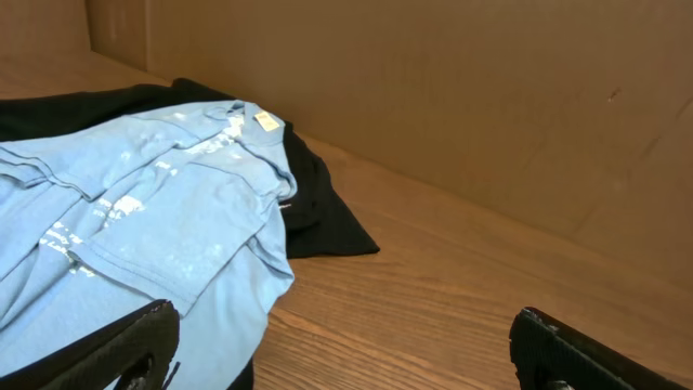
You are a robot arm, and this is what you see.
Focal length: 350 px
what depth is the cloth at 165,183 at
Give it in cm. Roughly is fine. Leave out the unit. 33
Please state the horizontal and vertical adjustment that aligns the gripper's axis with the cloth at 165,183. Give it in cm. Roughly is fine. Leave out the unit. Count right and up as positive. -17, -6
